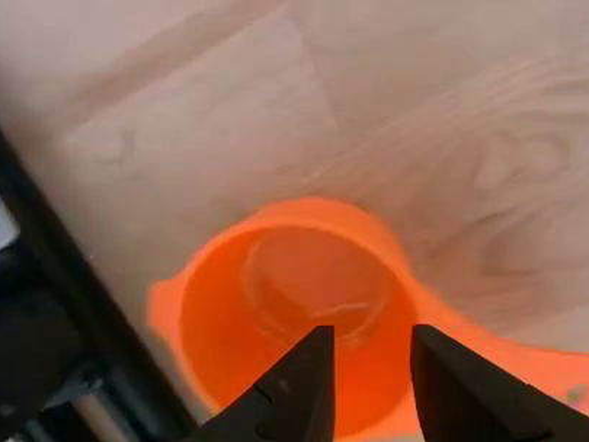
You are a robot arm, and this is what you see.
### How much distance separates the camera from the orange cup located at [295, 311]? Reply in plain English.
From the viewpoint of this photo, the orange cup located at [295, 311] is 18.6 cm away.

### For this frame, decide whether the end effector is aligned with the orange cup located at [295, 311] to within 4.9 cm. Yes or no?
yes

